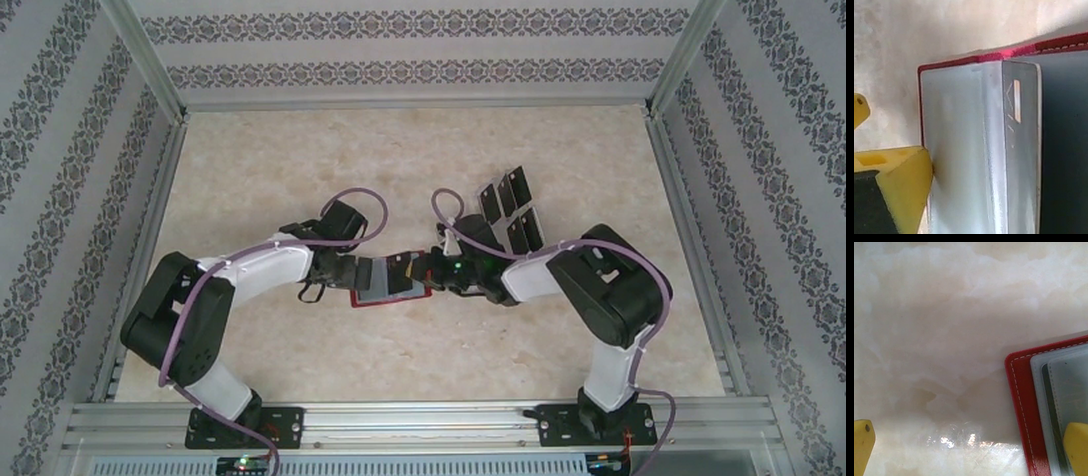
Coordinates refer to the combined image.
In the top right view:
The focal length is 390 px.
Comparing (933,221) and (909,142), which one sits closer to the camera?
(933,221)

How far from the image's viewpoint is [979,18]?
15.0 cm

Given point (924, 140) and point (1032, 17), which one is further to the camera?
point (924, 140)

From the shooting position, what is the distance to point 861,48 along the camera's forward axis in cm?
33.0

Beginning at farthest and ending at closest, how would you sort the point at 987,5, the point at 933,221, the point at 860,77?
the point at 860,77
the point at 933,221
the point at 987,5

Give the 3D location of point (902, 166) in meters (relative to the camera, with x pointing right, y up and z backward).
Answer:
(-0.026, -0.019, -0.155)

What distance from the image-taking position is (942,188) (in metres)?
0.178

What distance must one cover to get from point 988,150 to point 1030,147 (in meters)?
0.040

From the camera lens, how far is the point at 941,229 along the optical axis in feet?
0.606

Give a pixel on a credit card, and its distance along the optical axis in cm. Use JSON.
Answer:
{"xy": [1020, 154], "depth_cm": 10.7}

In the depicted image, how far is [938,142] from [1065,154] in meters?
0.089

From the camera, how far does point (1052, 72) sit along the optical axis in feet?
0.329

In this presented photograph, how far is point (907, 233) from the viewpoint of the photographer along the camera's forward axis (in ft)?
0.512

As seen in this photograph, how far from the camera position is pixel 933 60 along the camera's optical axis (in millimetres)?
195

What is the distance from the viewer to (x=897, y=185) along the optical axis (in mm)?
151

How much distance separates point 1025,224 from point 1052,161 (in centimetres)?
1.9

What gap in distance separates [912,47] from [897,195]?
0.317 ft

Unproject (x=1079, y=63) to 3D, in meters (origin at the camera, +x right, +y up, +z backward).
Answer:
(0.026, 0.013, -0.091)
